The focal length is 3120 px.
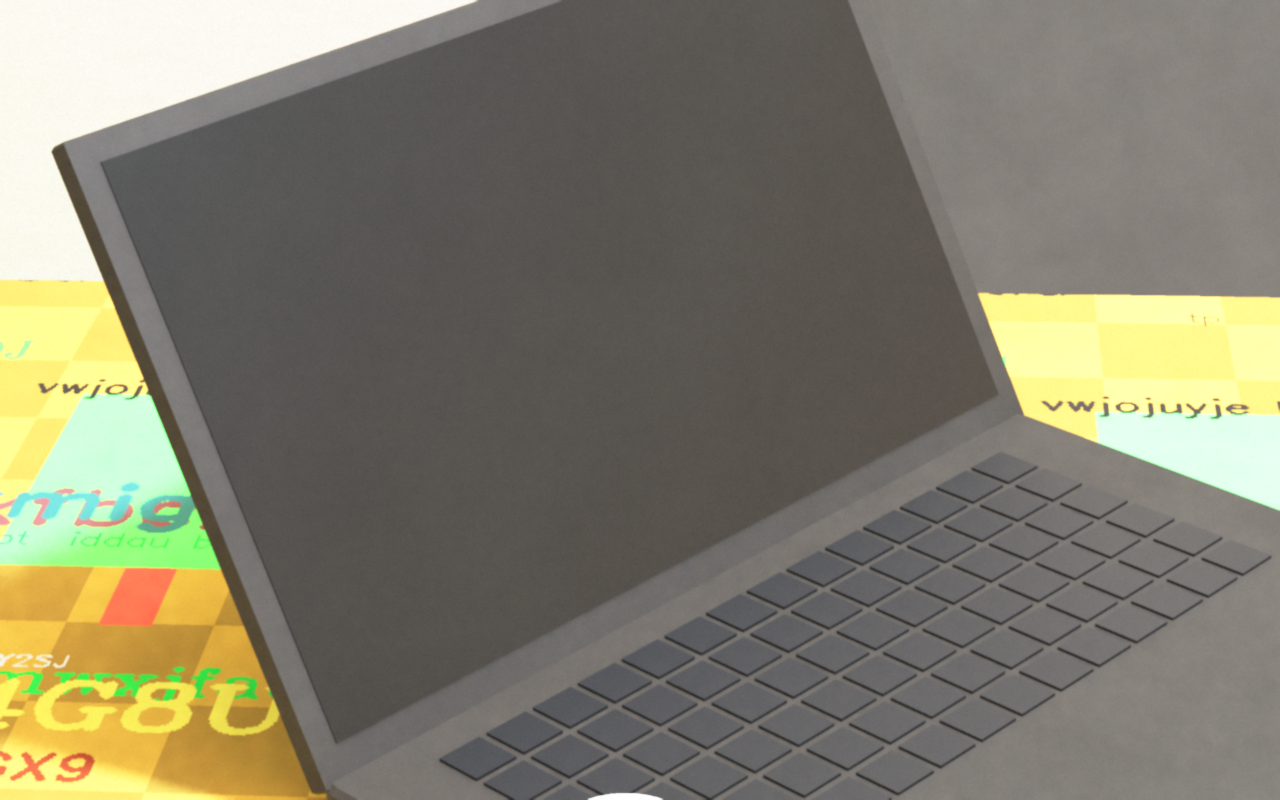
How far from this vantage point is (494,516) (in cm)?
95.7

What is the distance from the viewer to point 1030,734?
0.919 meters

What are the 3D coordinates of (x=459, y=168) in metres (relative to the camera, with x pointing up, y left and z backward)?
(0.072, 0.056, -0.972)

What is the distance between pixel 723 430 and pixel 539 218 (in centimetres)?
9.5

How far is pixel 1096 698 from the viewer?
3.070 ft

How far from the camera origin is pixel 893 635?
3.182 feet

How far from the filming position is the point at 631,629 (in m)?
0.979

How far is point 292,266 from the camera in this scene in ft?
3.040

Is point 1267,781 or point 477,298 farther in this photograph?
point 477,298

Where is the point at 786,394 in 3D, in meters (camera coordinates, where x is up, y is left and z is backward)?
(0.002, -0.049, -1.040)

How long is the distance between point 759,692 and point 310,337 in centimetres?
17.2

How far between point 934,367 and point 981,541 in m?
0.085

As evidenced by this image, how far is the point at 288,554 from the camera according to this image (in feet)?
2.980

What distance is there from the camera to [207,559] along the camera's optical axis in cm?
105.1

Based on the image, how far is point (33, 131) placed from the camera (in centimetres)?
383.0

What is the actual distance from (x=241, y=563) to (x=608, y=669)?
12.5cm

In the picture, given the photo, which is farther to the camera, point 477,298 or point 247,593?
point 477,298

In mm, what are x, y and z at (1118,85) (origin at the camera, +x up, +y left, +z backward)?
(240, -365, -2379)

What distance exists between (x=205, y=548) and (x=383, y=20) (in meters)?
3.166

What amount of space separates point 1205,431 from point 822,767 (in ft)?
0.914
